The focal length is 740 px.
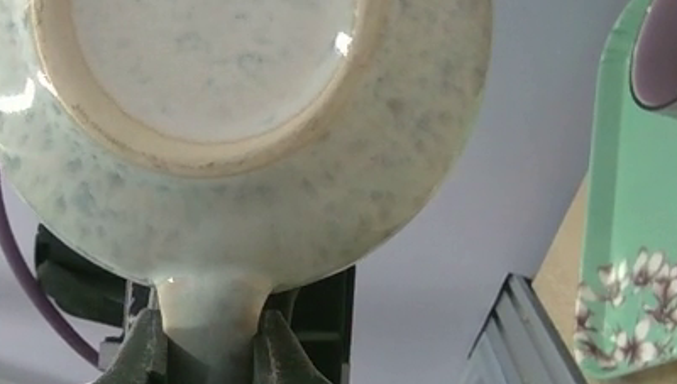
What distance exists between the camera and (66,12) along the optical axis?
112 mm

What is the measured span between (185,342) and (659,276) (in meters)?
0.43

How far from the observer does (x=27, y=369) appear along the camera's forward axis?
0.75m

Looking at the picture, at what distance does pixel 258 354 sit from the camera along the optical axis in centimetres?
11.7

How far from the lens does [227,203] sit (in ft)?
0.39

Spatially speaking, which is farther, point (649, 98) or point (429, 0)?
point (649, 98)

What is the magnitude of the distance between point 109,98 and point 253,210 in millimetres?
29

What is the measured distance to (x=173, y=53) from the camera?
113 millimetres

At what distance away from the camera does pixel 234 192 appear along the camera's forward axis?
0.12 meters

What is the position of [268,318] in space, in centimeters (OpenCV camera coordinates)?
(-1.3, 2.3, 13.2)

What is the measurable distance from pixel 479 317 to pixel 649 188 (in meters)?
0.24

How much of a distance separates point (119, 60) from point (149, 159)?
17 millimetres

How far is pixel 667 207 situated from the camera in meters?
0.51

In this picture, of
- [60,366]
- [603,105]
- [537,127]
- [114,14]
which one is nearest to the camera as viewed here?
[114,14]

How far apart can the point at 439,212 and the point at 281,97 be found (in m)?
0.59

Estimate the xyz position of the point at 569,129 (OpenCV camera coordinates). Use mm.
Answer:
(193, -52, 672)

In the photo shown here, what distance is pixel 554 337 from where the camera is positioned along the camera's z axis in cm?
60.5

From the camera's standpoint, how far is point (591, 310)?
0.54m

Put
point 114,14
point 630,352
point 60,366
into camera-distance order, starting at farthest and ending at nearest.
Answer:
point 60,366, point 630,352, point 114,14

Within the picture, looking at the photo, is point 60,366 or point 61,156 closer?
point 61,156

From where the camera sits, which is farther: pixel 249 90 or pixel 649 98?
pixel 649 98

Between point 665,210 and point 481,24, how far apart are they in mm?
424

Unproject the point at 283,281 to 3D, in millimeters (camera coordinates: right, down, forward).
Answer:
(-10, 16, 128)
